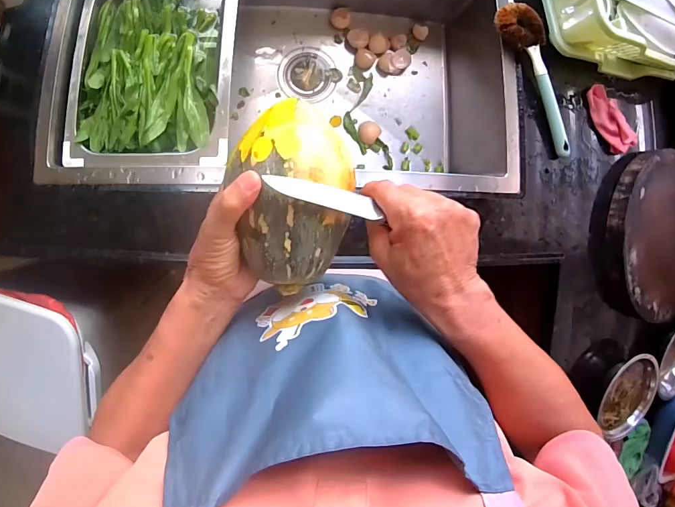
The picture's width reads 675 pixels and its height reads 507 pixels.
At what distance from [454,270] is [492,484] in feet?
0.590

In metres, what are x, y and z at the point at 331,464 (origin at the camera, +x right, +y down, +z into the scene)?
(-0.003, 0.123, 0.218)

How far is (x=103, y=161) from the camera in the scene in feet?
1.686

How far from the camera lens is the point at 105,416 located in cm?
34.5

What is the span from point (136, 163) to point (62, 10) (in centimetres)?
29.0

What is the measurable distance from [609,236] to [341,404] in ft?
2.127

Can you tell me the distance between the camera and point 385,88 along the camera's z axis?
771 millimetres

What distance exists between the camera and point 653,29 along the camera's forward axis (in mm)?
505

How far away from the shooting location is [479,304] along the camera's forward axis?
34.0cm

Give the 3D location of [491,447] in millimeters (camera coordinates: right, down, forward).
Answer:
(101, 130, 238)

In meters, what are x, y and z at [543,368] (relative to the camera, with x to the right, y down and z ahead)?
(0.193, 0.112, 0.344)

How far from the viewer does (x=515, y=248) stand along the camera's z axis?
61.0cm

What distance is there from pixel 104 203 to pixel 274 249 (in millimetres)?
325

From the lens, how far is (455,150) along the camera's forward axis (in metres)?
0.785

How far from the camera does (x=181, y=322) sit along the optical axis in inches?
13.87

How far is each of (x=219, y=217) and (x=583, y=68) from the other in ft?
2.262

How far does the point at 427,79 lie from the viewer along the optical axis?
0.783 metres
